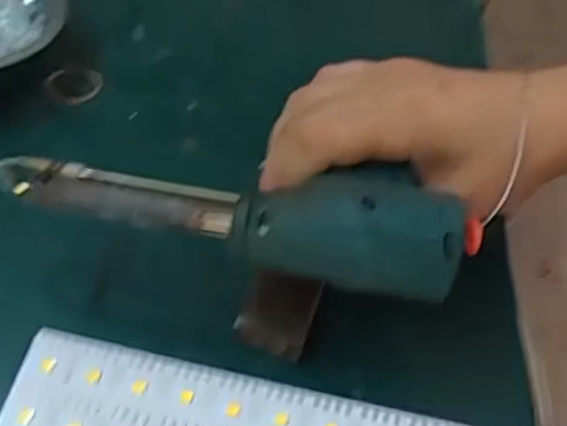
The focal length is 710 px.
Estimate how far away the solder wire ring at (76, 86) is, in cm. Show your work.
Edge pixels: (43, 85), (103, 85)
Real size ≈ 3.5 cm
Apparent size = 103 − 43 = 60 px
Depth = focal length × real size / apparent size = 710 × 3.5 / 60 = 41.4 cm
